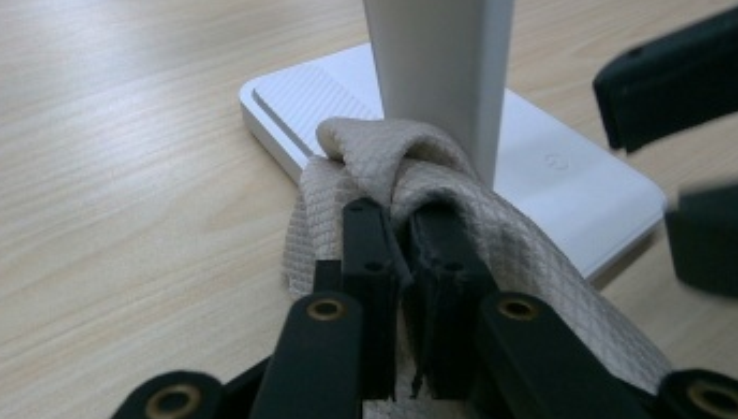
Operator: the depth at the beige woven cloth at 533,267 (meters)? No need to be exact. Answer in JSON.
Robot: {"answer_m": 0.10}
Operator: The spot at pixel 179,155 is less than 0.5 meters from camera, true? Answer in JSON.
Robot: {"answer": true}
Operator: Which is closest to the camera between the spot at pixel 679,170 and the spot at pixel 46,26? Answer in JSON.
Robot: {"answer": "spot at pixel 679,170"}
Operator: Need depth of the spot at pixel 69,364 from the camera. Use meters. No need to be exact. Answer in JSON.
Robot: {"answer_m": 0.15}
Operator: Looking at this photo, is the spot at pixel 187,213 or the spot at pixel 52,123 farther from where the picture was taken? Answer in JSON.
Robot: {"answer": "spot at pixel 52,123"}
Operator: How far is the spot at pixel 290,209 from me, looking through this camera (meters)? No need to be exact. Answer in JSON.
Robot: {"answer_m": 0.20}
